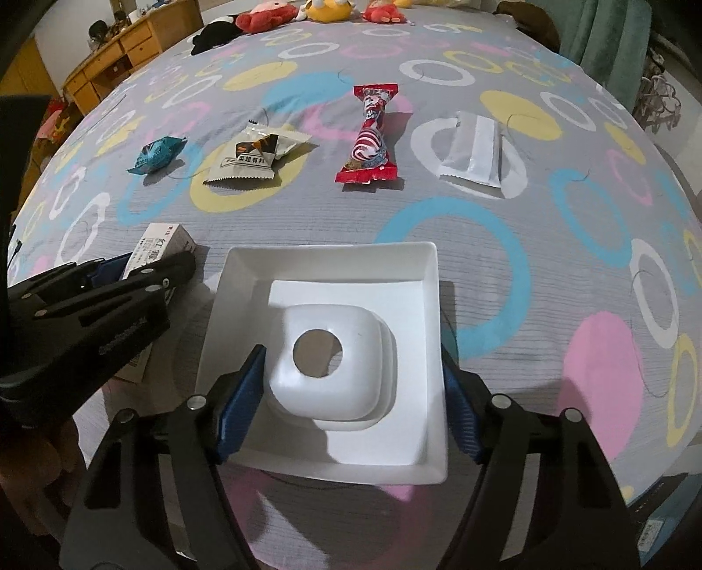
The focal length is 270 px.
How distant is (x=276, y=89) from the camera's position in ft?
0.844

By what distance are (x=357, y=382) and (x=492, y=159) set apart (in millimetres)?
182

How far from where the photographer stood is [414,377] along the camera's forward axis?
0.375ft

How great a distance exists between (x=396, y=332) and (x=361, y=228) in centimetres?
6.6

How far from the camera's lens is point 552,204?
6.44 inches

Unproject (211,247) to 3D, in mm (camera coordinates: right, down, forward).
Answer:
(-91, -22, 158)

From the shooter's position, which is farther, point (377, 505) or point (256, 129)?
point (256, 129)

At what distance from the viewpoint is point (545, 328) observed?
0.122 meters

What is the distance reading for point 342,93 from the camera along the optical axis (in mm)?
240

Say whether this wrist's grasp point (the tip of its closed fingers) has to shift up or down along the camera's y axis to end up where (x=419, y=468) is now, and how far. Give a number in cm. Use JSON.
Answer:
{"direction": "down", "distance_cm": 4.1}

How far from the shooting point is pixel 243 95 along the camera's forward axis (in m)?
0.260

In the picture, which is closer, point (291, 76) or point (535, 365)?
point (535, 365)

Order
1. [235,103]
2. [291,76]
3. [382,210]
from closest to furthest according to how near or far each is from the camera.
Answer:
[382,210]
[235,103]
[291,76]

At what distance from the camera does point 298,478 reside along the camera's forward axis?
97mm

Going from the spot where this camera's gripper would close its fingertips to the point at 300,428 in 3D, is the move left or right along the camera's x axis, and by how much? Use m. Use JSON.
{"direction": "left", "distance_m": 0.024}

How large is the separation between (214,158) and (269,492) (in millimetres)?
251

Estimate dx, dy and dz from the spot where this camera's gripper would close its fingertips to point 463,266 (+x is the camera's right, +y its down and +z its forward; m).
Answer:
(0.062, -0.045, 0.014)

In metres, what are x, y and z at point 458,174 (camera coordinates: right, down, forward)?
(0.078, -0.077, 0.174)

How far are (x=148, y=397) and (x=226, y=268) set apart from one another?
93mm

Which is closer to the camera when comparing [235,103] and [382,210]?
[382,210]

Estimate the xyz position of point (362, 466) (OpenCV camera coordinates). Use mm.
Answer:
(5, 79, 96)

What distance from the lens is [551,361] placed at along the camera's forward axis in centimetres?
11.3

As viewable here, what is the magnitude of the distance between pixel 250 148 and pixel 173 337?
14.1 centimetres

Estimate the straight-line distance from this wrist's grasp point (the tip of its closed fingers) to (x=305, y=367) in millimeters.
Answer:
33

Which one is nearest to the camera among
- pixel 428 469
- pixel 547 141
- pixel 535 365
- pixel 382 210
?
pixel 428 469

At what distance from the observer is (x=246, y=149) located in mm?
175

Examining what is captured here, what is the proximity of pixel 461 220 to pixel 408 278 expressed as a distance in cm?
6.0
